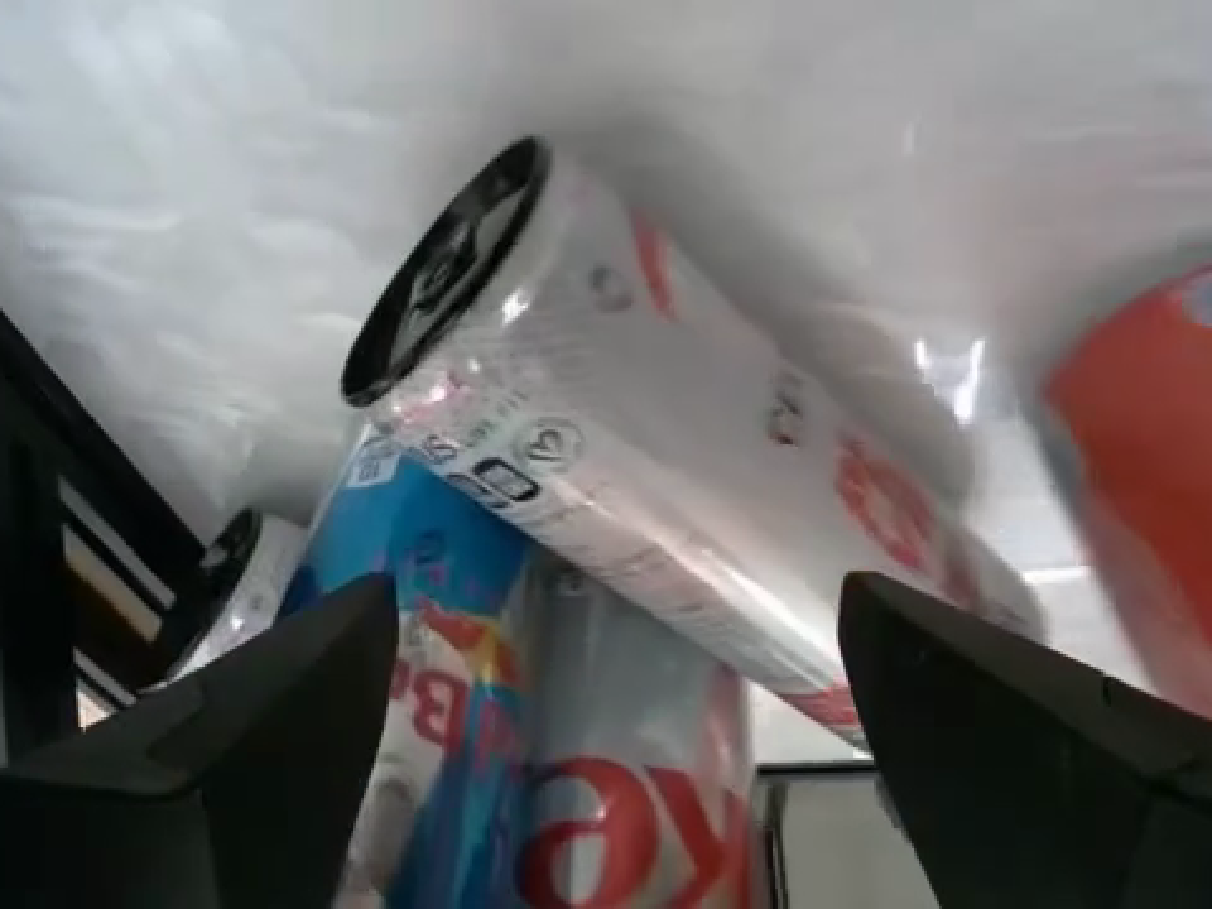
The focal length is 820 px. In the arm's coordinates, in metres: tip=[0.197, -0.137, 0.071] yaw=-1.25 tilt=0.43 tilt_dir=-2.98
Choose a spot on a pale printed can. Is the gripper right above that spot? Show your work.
Pale printed can: at (561, 367)
Spot straight below the gripper: (614, 452)
Error right in the picture ≈ -0.009 m
Error up in the picture ≈ 0.014 m
Picture right, in the arm's axes = (cos(yaw), sin(yaw)) = (cos(-1.25), sin(-1.25)) = (0.315, -0.949)
Picture up, in the arm's axes = (-sin(yaw), cos(yaw)) = (0.949, 0.315)
Move = error right × picture right + error up × picture up = -0.009 × (0.315, -0.949) + 0.014 × (0.949, 0.315) = (0.010, 0.013) m
New position = tip + move = (0.197, -0.137) + (0.010, 0.013) = (0.207, -0.124) m
Length of the move = √(0.010² + 0.013²) = 0.016 m
Lined up (within 0.02 m)? 0.016 < 0.02, so yes
